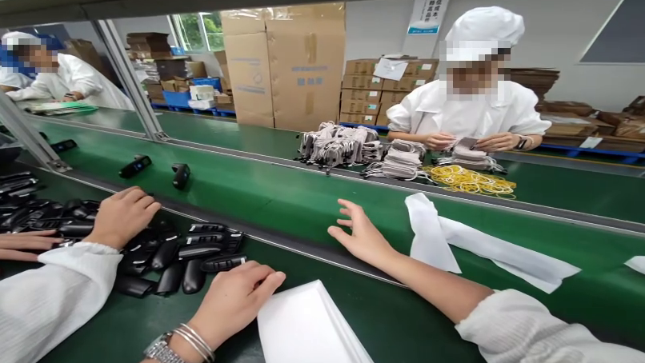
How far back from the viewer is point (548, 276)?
1.280ft

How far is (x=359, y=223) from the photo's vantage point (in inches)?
15.89

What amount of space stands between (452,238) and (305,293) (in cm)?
29.6

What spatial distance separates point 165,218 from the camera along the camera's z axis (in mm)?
481

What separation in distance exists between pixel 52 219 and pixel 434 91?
1.20m

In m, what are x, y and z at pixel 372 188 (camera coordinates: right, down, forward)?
(0.125, 0.025, 0.655)

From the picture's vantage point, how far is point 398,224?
1.820ft

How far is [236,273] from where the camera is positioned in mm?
304

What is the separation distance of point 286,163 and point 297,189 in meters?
0.17

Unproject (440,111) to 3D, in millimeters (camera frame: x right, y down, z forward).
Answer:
(434, -343, 1019)

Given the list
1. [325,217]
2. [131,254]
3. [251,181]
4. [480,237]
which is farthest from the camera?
[251,181]

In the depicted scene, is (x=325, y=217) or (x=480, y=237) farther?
(x=325, y=217)

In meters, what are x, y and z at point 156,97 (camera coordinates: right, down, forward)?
(-3.012, -2.012, 4.580)

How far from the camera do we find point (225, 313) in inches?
9.85

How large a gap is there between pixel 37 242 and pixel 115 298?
0.22 meters

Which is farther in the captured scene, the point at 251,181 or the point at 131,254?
the point at 251,181

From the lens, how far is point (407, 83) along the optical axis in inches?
118.45

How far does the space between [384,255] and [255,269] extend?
0.18m

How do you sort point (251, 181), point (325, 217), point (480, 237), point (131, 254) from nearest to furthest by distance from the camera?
1. point (131, 254)
2. point (480, 237)
3. point (325, 217)
4. point (251, 181)

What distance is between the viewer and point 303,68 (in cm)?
115.4

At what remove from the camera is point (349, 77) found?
9.851 feet

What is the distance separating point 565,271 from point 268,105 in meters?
1.15

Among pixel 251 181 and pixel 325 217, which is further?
pixel 251 181
